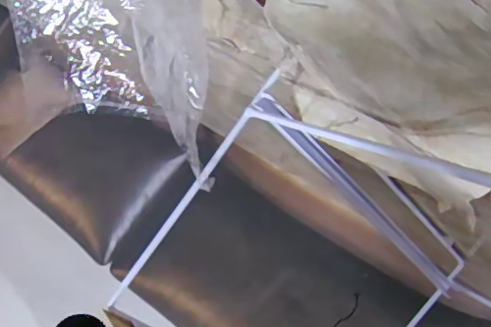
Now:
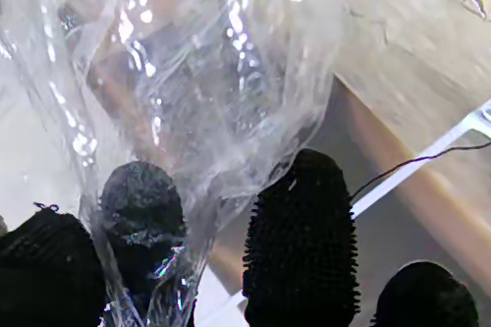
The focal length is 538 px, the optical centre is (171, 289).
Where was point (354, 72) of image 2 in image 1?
[206, 114]
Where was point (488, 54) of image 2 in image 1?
[257, 72]
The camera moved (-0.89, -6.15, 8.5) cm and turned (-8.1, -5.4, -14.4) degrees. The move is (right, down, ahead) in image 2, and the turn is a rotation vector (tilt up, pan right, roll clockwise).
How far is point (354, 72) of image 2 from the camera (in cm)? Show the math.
In image 1: (206, 114)
Lens distortion: small
Without the rotation = (206, 114) rotated by (8.1, 5.4, 14.4) degrees = (316, 45)
Shift in x = 316 − 354 = -38 px
Pixels from centre = 316 − 171 = 145 px
Depth = (focal length × move right − pixels from centre × move ahead) / shift = (538 × (-0.89) − 145 × 8.5) / (-38) = (-478.82 − 1232.5) / (-38) = -1711.32 / (-38) = 45.0 cm
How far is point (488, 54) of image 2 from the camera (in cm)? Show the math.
In image 1: (257, 72)
Lens distortion: small
Without the rotation = (257, 72) rotated by (8.1, 5.4, 14.4) degrees = (384, 10)
Shift in x = 384 − 488 = -104 px
Pixels from centre = 384 − 171 = 213 px
Depth = (focal length × move right − pixels from centre × move ahead) / shift = (538 × (-0.89) − 213 × 8.5) / (-104) = (-478.82 − 1810.5) / (-104) = -2289.32 / (-104) = 22.0 cm
